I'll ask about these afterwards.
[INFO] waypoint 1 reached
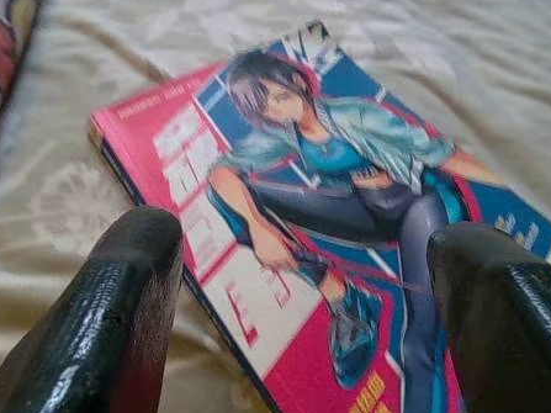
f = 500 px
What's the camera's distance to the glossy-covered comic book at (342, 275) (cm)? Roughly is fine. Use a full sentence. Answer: The distance from the camera to the glossy-covered comic book at (342, 275) comes out to 20 centimeters.
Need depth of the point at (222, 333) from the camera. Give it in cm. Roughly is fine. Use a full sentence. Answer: From where the picture was taken, the point at (222, 333) is about 19 centimeters away.
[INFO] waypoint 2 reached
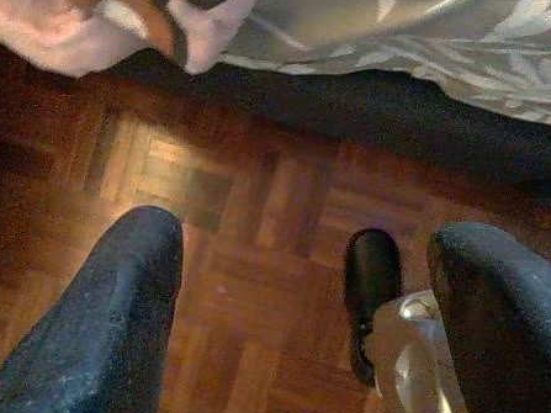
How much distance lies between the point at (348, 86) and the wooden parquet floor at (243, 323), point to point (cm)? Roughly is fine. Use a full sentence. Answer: The distance separating the point at (348, 86) and the wooden parquet floor at (243, 323) is roughly 38 centimeters.
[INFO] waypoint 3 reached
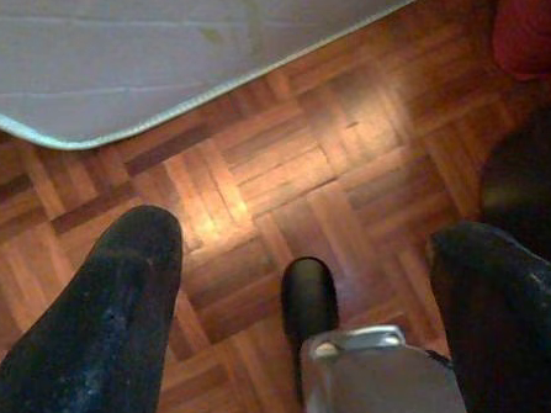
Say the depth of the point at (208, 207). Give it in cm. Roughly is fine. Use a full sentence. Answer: The distance from the camera to the point at (208, 207) is 67 centimeters.
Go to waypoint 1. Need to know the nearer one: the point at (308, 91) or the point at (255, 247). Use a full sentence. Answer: Between the point at (308, 91) and the point at (255, 247), the one that comes first in depth is the point at (255, 247).
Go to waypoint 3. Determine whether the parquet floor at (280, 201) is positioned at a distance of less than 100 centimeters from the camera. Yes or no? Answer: yes
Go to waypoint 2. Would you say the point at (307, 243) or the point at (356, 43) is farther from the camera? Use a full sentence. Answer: Of the point at (307, 243) and the point at (356, 43), the one farther from the camera is the point at (307, 243).
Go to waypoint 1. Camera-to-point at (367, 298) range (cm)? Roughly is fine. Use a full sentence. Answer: The z-distance from the camera to the point at (367, 298) is 20 centimeters.
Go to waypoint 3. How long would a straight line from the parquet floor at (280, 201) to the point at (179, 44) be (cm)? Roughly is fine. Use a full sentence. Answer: The real-world distance between the parquet floor at (280, 201) and the point at (179, 44) is approximately 27 centimeters.
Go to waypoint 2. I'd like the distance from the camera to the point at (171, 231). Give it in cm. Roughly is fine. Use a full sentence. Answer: The z-distance from the camera to the point at (171, 231) is 9 centimeters.
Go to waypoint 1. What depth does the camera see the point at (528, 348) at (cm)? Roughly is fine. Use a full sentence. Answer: The distance from the camera to the point at (528, 348) comes out to 7 centimeters.
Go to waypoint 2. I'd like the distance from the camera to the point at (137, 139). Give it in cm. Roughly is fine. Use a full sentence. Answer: Along the camera's viewing axis, the point at (137, 139) is 67 centimeters out.
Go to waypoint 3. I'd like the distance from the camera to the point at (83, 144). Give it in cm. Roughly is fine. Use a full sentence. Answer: The camera sees the point at (83, 144) at a depth of 61 centimeters.
